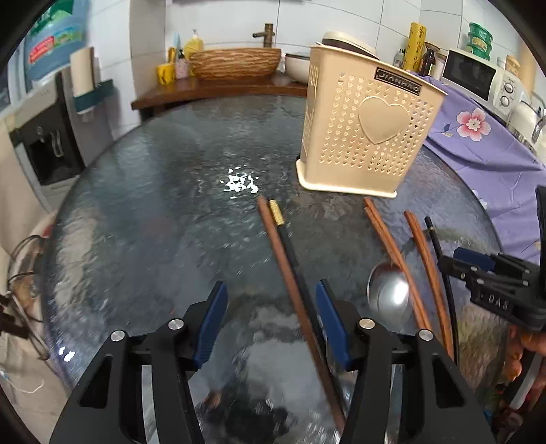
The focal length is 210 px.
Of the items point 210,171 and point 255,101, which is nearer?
point 210,171

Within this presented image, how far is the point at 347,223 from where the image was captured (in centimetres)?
20.9

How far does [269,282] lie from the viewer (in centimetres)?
16.2

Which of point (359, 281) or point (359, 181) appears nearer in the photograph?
point (359, 281)

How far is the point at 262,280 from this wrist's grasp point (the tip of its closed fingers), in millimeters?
33

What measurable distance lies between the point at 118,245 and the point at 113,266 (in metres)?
0.024

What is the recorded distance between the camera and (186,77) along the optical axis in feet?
2.484

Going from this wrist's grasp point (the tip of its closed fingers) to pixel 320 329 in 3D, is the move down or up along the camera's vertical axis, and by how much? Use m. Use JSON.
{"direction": "down", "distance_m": 0.038}

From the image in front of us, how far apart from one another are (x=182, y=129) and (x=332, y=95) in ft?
0.970

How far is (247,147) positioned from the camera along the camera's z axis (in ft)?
0.964

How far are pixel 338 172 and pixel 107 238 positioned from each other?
264 millimetres

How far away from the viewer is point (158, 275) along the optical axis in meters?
0.156

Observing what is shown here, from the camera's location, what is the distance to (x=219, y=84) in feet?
2.014

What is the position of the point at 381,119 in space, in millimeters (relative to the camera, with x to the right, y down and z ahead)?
(103, -105, 161)

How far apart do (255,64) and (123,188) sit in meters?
0.660

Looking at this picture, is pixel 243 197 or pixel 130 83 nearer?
pixel 243 197

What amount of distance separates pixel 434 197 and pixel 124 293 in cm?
42.4

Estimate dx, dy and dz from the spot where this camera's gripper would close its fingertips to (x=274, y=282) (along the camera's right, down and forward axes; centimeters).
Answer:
(0.2, 0.7, 3.2)

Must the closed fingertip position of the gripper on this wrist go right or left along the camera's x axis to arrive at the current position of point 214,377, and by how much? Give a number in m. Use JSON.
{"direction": "left", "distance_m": 0.039}

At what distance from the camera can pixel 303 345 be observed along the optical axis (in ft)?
0.429

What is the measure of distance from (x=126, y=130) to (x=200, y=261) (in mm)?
895

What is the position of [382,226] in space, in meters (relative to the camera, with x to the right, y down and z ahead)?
(0.114, -0.003, 0.198)

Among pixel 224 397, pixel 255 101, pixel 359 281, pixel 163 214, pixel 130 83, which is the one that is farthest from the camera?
pixel 130 83

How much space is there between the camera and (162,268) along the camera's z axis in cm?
16.0

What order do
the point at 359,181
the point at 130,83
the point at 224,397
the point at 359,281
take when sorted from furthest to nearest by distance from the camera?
the point at 130,83
the point at 359,181
the point at 359,281
the point at 224,397

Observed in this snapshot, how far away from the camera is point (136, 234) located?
0.180 m

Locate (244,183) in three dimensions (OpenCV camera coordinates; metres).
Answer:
(-0.033, -0.053, 0.237)
